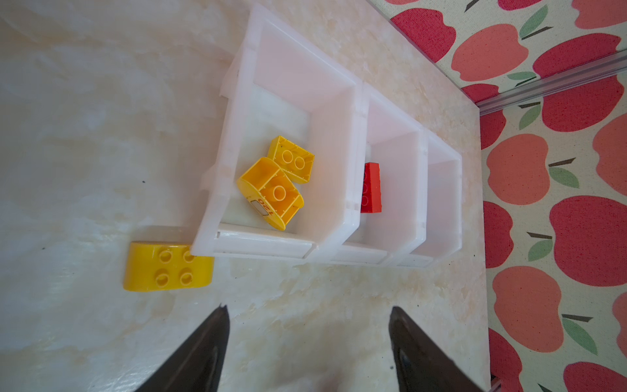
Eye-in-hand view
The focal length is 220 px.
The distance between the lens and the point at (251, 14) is 16.3cm.
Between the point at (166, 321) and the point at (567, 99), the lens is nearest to the point at (166, 321).
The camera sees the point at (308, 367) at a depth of 25.6cm.
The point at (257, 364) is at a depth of 22.2cm.
